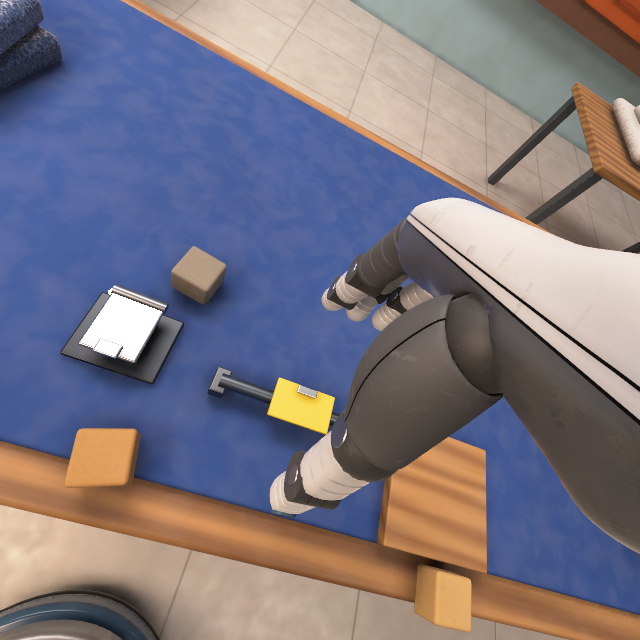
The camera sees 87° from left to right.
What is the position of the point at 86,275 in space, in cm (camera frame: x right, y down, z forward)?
(-33.9, -6.5, 48.4)

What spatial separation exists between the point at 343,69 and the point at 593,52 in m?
2.342

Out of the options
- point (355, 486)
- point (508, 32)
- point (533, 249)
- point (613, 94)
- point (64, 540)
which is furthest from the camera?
point (613, 94)

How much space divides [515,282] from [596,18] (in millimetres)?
4145

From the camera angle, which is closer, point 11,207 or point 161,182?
point 11,207

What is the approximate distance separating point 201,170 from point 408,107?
103.74 inches

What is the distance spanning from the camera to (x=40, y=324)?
1.438 feet

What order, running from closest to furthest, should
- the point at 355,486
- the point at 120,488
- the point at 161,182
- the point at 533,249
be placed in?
1. the point at 533,249
2. the point at 355,486
3. the point at 120,488
4. the point at 161,182

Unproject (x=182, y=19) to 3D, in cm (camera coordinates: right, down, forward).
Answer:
(-85.8, -187.6, 208.3)

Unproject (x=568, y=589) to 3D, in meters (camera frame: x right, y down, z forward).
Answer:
(0.417, 0.452, 0.560)

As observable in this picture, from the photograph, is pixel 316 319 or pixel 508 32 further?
pixel 508 32

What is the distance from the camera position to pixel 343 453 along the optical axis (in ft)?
0.433

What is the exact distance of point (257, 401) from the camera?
19.67 inches

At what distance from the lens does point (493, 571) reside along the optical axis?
526 mm

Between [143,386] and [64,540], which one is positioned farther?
[64,540]

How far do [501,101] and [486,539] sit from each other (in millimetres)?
4160

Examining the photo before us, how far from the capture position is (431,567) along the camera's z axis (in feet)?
1.569

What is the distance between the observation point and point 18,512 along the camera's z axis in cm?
94.3

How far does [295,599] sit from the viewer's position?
1094 mm

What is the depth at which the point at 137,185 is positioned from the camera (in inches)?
22.56

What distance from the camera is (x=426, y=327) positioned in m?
0.102

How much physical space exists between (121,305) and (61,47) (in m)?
0.580

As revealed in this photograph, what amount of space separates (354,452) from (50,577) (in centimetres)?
126.9
